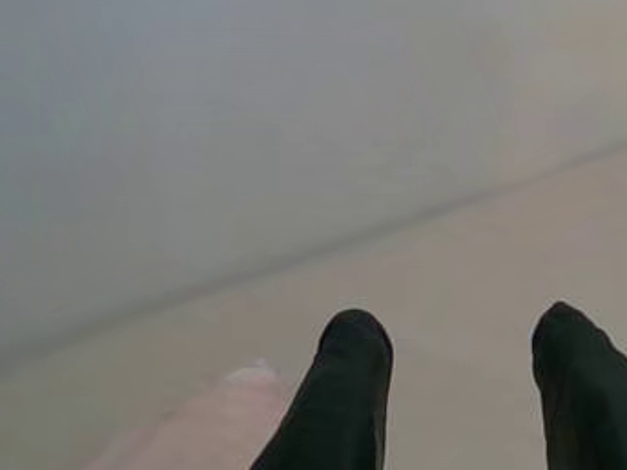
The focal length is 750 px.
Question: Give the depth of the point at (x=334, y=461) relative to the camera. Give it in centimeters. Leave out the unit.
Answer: 7.4

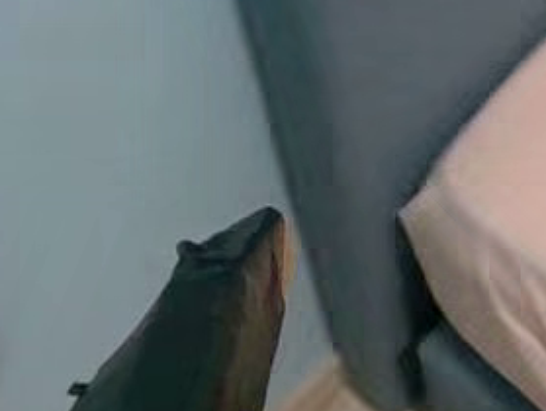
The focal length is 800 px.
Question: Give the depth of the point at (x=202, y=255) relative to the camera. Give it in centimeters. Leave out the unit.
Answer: 9.1

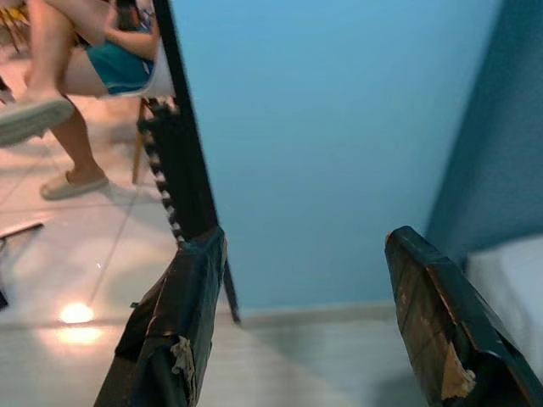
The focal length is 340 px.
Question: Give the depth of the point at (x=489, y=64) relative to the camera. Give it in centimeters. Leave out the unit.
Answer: 48.3

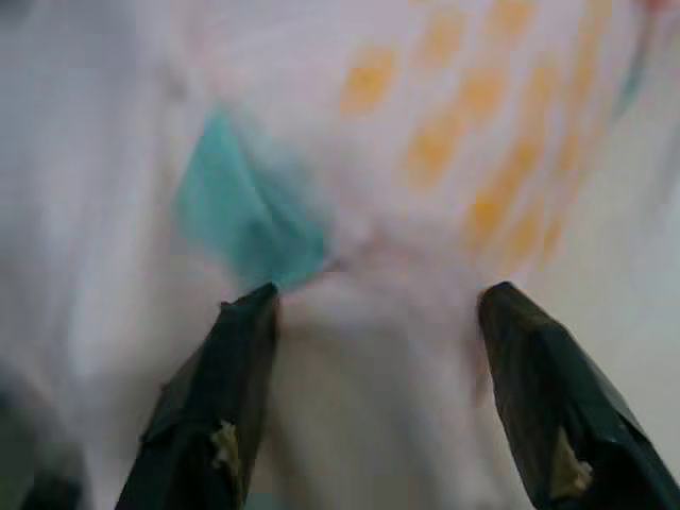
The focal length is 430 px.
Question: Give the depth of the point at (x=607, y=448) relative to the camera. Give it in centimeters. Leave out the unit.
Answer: 6.1

